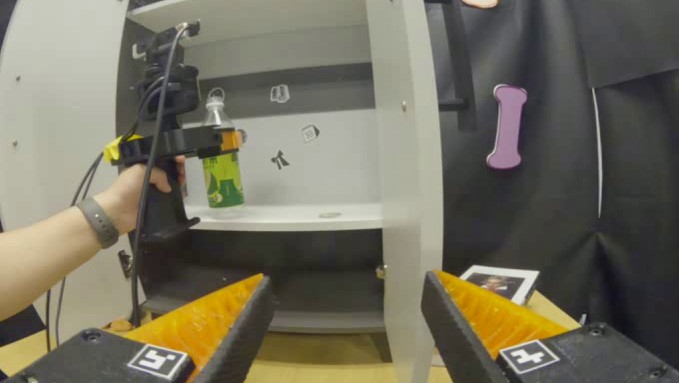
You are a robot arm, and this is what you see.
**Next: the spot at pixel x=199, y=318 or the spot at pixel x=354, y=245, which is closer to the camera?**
The spot at pixel x=199, y=318.

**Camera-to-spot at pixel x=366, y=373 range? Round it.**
~50 centimeters.

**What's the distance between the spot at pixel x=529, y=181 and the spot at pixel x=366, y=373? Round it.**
~83 centimeters.

